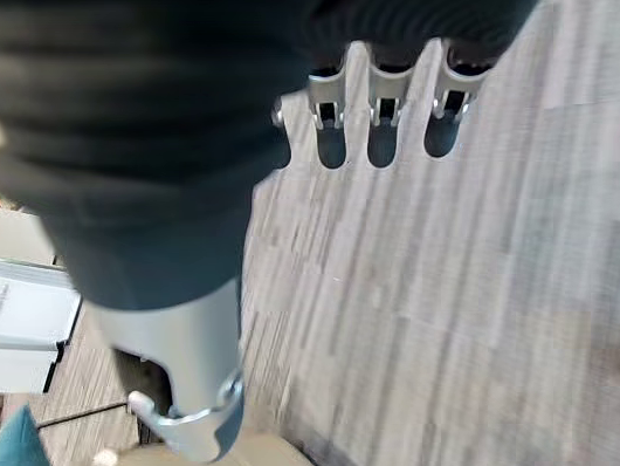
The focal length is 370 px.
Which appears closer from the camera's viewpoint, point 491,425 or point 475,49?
point 475,49

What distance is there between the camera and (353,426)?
851mm

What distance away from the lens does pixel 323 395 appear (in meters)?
0.94

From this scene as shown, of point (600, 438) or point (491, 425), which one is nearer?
point (600, 438)

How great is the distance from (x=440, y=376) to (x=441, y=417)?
0.243 feet

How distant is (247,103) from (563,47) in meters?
0.87

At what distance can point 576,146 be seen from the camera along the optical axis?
64.2cm

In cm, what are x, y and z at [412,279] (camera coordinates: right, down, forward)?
(23.1, 10.3, 82.6)

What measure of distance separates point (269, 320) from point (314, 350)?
230mm

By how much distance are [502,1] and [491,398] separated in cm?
73.1

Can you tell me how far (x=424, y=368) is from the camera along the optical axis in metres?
0.76

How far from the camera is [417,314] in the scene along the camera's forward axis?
796mm

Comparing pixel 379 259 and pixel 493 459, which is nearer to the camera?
pixel 493 459

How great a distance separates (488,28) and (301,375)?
103.7 centimetres

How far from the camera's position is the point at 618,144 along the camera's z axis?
1.961 ft

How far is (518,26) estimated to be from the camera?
7.7 centimetres

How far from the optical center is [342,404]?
35.03 inches

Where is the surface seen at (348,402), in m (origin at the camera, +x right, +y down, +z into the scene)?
(0.092, 0.403, 0.879)

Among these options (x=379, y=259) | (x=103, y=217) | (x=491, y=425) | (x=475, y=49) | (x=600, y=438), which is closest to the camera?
(x=103, y=217)

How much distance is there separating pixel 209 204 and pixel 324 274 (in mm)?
984

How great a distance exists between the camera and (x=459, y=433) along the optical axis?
2.230 feet

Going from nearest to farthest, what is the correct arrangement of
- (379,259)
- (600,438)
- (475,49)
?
(475,49) < (600,438) < (379,259)

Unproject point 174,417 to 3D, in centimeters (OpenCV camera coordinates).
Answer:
(-3.5, 4.8, 9.6)
